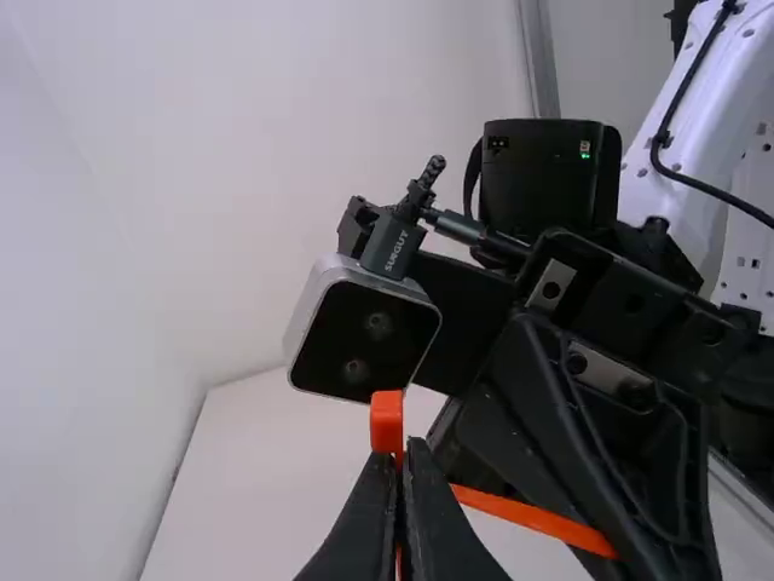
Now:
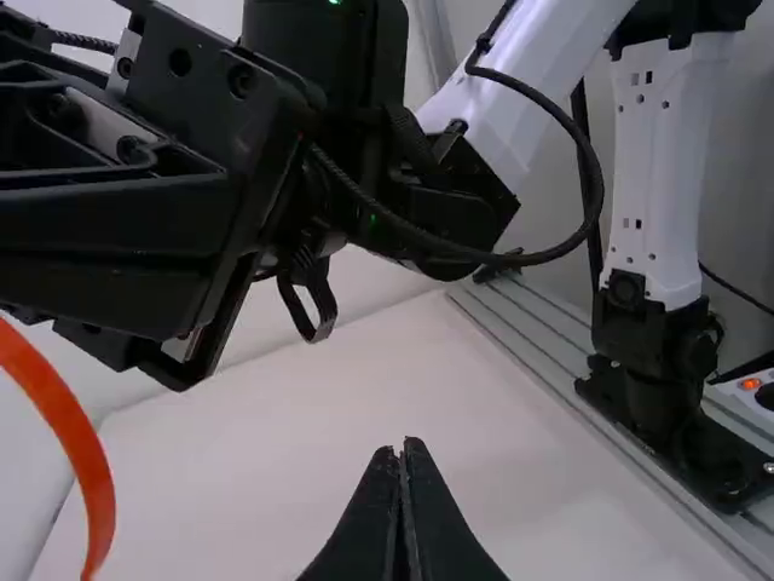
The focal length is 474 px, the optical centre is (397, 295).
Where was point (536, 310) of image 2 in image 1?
hidden
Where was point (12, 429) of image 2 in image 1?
[144, 397]
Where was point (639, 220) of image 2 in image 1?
[755, 260]
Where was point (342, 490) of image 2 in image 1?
hidden
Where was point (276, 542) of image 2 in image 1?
hidden
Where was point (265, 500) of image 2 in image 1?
hidden
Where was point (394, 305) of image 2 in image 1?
hidden
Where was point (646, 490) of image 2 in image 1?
[733, 513]
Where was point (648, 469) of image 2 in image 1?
[737, 492]
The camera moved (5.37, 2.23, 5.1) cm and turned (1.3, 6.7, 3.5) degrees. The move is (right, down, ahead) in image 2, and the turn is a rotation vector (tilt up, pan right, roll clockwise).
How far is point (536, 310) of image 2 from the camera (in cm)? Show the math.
Same point in image 1: hidden, so can't triangulate
Estimated depth ≈ 73.8 cm
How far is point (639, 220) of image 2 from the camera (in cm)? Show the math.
Same point in image 1: (755, 260)
Lens distortion: small
Without the rotation = (755, 260) rotated by (-1.3, -6.7, -3.5) degrees = (672, 255)
Disparity in y = 255 - 220 = 35 px
Pixels from centre = 255 - 295 = -40 px
Depth = (focal length * move down - pixels from centre * move ahead) / disparity = (474 * 2.23 - (-40) * 5.1) / 35 = (1057.02 - (-204)) / 35 = 1261.02 / 35 = 36.0 cm
